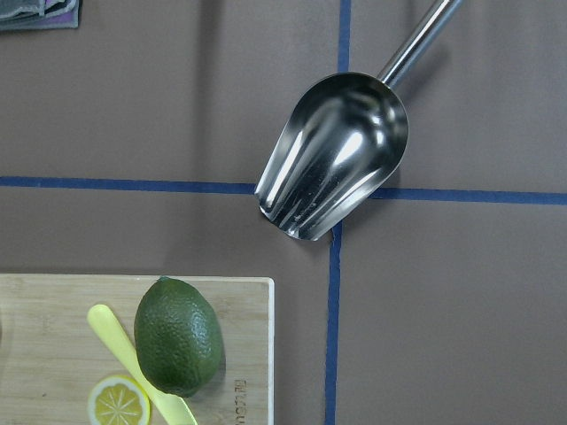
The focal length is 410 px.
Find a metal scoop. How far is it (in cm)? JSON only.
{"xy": [343, 139], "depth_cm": 34.8}
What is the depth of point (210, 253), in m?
0.38
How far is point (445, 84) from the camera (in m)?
0.37
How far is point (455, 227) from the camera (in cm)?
36.1
